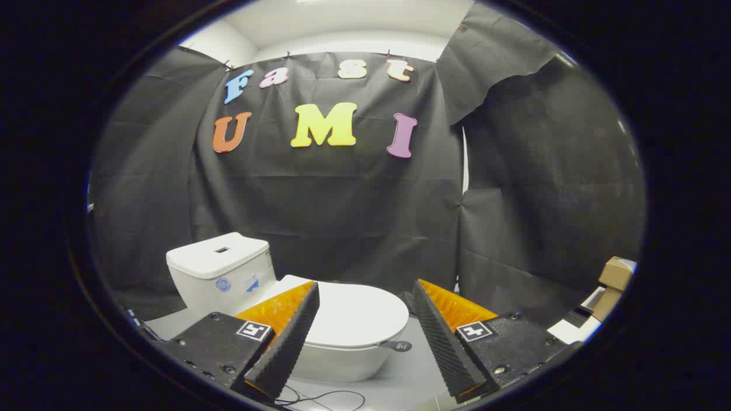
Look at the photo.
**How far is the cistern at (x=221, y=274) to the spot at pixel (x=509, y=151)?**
Roughly 41.8 inches.

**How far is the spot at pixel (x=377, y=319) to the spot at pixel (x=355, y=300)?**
Roughly 4.9 inches.

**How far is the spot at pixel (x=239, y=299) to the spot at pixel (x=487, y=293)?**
Roughly 38.4 inches.

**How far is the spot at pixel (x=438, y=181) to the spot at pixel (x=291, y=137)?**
Roughly 35.9 inches.

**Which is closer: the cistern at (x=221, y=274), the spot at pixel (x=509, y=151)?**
The cistern at (x=221, y=274).

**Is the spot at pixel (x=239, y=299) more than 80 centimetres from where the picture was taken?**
No.

